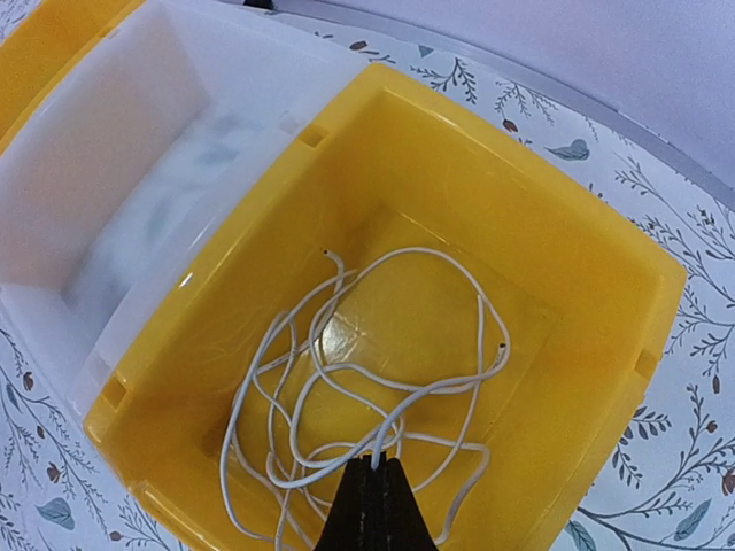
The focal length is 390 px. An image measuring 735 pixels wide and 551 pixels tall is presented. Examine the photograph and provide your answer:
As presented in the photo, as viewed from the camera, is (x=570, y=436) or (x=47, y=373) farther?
(x=47, y=373)

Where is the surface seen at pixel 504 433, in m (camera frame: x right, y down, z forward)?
(0.053, 0.063, 0.139)

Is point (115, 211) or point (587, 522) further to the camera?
point (115, 211)

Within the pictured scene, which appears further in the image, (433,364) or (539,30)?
(539,30)

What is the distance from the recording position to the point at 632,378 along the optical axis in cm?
8.5

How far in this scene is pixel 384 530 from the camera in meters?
0.06

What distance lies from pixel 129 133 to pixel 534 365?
0.728 ft

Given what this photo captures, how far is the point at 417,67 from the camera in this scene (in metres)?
0.21

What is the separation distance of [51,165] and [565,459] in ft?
0.73

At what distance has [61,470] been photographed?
5.95 inches

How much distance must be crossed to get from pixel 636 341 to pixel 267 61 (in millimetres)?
153

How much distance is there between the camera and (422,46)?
0.694ft

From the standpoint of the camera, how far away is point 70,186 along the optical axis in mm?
149

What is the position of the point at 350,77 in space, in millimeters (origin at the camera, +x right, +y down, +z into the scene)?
(-6, -60, 110)

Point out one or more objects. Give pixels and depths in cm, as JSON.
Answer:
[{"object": "yellow bin", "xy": [551, 240], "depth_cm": 11.3}]

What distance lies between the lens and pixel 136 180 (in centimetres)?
18.6

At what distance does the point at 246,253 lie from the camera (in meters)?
0.10

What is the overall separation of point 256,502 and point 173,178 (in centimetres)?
16.5
